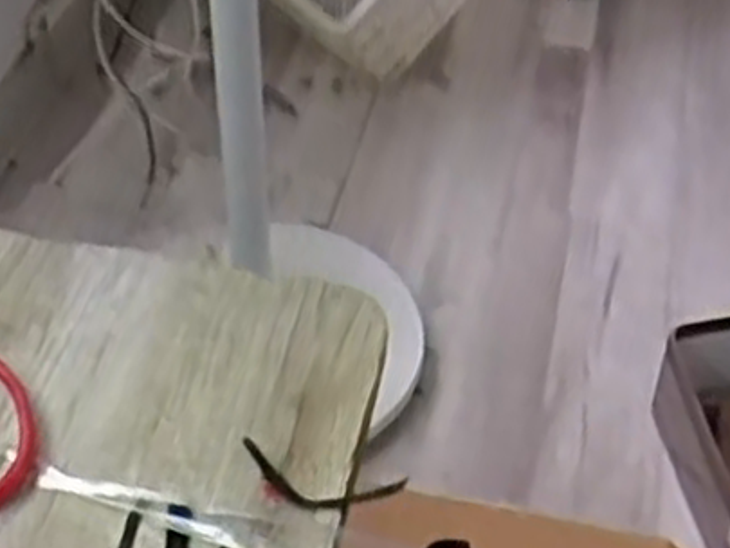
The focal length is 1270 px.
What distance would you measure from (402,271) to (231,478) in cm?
82.7

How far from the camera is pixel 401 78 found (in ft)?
5.770

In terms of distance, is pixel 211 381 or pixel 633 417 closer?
pixel 211 381

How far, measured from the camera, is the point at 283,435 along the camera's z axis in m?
0.582

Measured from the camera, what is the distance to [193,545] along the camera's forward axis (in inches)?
21.03

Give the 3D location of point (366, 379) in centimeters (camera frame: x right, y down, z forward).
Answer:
(0.1, 5.1, 61.4)

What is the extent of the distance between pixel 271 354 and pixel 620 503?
0.728 metres

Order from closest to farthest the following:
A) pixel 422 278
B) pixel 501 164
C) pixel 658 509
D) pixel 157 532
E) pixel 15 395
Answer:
pixel 157 532, pixel 15 395, pixel 658 509, pixel 422 278, pixel 501 164

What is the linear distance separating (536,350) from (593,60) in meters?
0.495

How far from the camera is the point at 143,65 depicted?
1.716 metres

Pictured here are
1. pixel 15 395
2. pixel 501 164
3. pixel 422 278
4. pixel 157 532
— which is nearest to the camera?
pixel 157 532

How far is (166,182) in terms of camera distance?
161.7 cm

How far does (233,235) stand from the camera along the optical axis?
1331 millimetres

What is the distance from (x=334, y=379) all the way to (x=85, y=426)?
0.116 metres

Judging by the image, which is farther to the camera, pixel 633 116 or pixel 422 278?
pixel 633 116

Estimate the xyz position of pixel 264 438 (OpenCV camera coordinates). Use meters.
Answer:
(-0.046, 0.075, 0.582)

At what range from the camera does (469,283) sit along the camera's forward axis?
4.684 feet

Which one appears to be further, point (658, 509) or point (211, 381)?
point (658, 509)

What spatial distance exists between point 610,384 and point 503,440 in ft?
0.483

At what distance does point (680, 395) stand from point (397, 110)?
2.194 feet

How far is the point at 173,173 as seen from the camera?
1615 millimetres

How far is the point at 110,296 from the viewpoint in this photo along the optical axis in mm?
639

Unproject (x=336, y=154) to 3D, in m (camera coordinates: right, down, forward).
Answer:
(-0.036, -0.154, 1.639)
